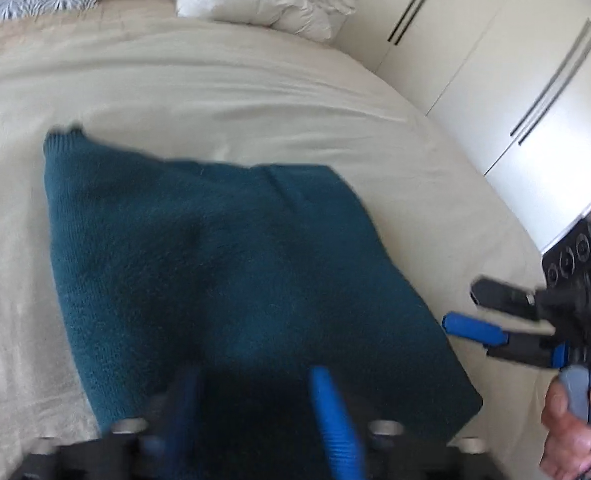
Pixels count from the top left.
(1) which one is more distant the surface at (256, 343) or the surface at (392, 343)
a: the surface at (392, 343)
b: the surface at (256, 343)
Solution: a
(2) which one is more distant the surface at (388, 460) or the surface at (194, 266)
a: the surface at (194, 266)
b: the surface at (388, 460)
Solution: a
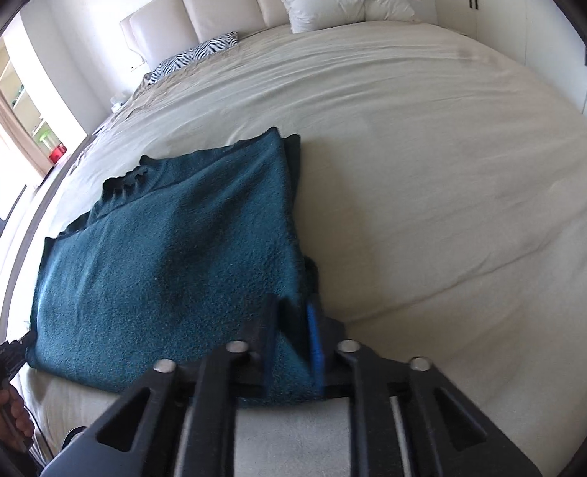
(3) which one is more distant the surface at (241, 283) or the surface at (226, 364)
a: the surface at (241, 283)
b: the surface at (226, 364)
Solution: a
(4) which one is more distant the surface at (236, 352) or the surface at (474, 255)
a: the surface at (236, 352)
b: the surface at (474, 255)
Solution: b
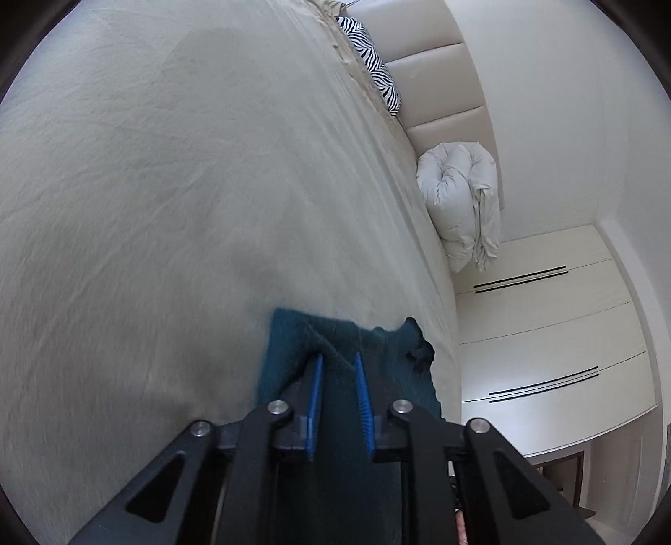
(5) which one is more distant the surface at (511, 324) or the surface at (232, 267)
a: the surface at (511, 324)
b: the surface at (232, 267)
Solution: a
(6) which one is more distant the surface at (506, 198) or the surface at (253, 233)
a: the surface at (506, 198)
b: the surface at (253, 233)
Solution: a
